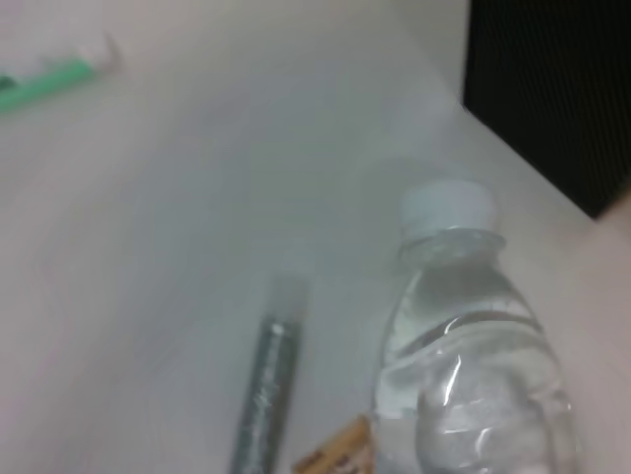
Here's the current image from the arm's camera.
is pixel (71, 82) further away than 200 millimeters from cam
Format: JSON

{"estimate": true}

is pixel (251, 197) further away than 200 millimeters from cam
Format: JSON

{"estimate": true}

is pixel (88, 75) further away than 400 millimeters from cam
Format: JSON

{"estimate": false}

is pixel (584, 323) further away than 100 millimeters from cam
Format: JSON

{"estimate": true}

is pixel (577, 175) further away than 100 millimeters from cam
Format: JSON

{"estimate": true}

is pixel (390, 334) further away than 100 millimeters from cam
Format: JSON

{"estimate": true}

